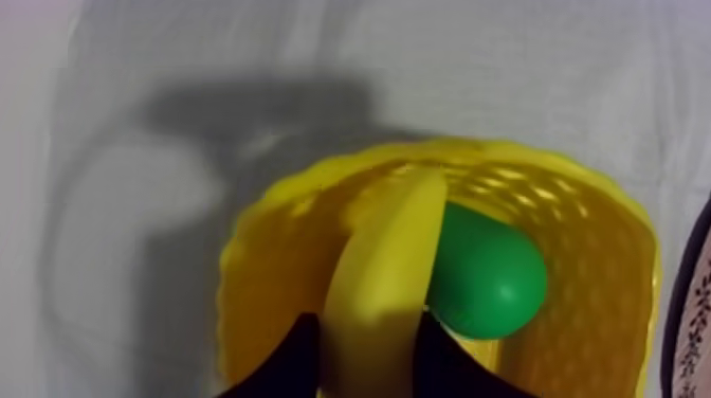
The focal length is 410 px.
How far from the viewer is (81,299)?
30.6cm

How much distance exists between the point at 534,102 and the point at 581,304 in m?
0.15

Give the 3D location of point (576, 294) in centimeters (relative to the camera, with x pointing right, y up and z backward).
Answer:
(12.3, -5.1, -20.1)

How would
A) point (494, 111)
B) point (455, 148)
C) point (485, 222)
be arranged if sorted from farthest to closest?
point (494, 111)
point (485, 222)
point (455, 148)

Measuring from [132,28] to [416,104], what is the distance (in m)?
0.26

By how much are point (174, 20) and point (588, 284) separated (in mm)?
363

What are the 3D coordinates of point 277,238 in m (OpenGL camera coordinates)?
(-0.037, -0.017, -0.193)

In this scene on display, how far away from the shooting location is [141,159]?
0.992 feet

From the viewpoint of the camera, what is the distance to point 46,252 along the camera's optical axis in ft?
1.02

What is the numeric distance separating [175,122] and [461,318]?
0.832ft

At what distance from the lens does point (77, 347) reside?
306 millimetres

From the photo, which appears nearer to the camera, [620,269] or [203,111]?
[620,269]

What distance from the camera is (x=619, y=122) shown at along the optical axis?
26.3 cm

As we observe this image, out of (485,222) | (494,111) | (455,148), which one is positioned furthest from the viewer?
(494,111)

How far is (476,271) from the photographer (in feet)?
0.70

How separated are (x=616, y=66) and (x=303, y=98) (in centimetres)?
24.8

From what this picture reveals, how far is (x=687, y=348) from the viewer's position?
0.772 feet

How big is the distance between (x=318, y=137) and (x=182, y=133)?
4.37 inches

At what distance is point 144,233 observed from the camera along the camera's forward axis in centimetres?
30.1

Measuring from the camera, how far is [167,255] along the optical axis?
29.8cm

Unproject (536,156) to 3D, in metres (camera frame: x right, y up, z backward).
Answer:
(0.083, 0.021, -0.173)

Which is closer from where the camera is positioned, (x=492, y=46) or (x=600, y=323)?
(x=600, y=323)

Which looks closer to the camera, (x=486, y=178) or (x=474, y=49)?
(x=486, y=178)
